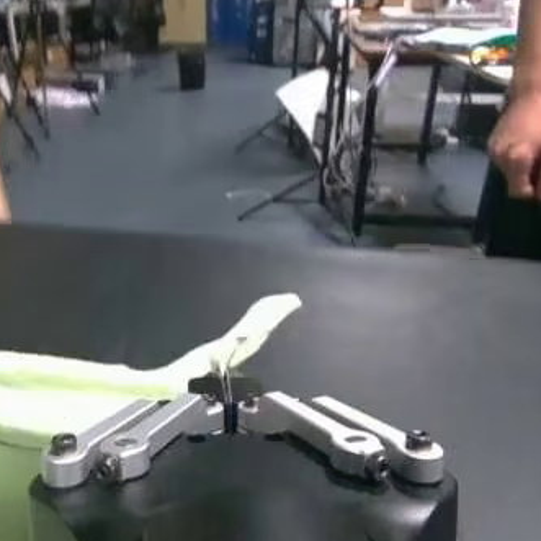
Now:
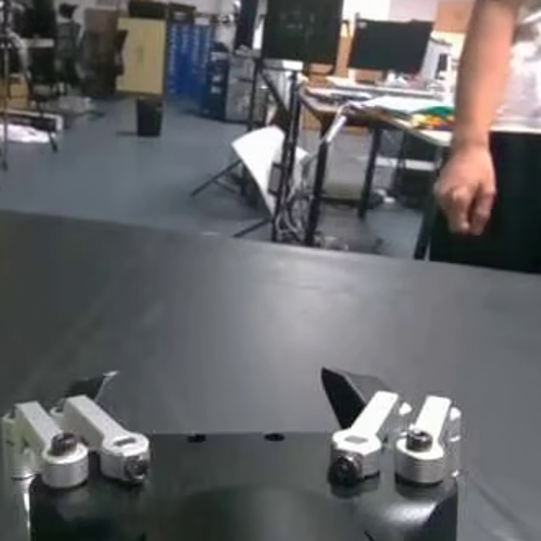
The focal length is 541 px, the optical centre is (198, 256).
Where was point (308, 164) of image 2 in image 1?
[358, 109]
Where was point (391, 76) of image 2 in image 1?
[452, 0]
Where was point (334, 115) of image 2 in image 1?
[383, 54]
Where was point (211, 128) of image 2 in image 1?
[257, 74]
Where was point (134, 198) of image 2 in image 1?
[178, 158]
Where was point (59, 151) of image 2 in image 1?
[101, 114]
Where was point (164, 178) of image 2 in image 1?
[208, 134]
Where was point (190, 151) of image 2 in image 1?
[235, 102]
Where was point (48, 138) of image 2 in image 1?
[89, 101]
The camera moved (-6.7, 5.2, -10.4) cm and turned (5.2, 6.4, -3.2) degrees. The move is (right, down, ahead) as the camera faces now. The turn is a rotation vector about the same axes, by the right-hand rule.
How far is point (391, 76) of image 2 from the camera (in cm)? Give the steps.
In image 1: (452, 0)
Lens distortion: small
Corrected for the turn = (452, 0) rotated by (-5.2, -6.4, 3.2) degrees = (385, 79)
Parallax in x = 385 − 391 = -6 px, too small to triangulate
Depth ≈ 373.7 cm
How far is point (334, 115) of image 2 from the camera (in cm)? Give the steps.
In image 1: (383, 54)
Lens distortion: small
Corrected for the turn = (383, 54) rotated by (-5.2, -6.4, 3.2) degrees = (323, 122)
Parallax in x = 323 − 334 = -11 px
Pixels from centre = 323 − 198 = 125 px
Depth = (focal length × move right − pixels from centre × move ahead) / parallax = (541 × (-6.7) − 125 × (-10.4)) / (-11) = (-3624.7 − (-1300)) / (-11) = -2324.7 / (-11) = 211.3 cm
